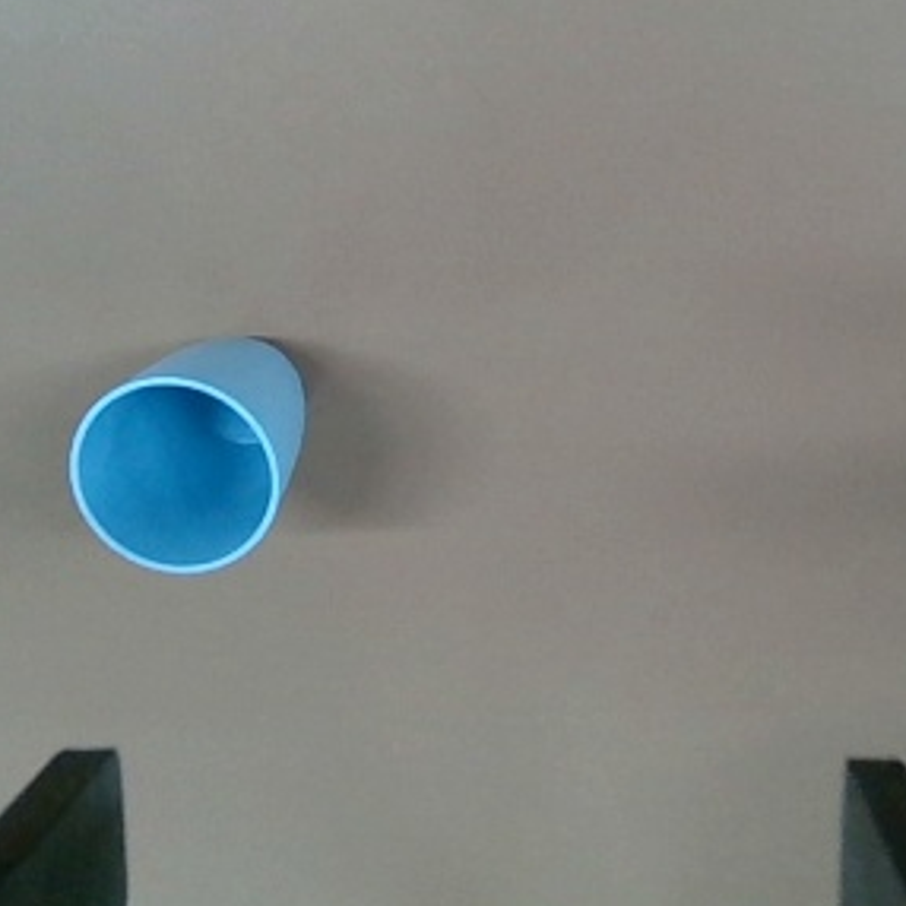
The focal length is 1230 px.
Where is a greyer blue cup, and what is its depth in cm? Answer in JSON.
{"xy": [182, 454], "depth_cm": 53.5}
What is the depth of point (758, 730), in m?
0.61
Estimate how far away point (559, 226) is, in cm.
54.0
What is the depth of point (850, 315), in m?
0.55
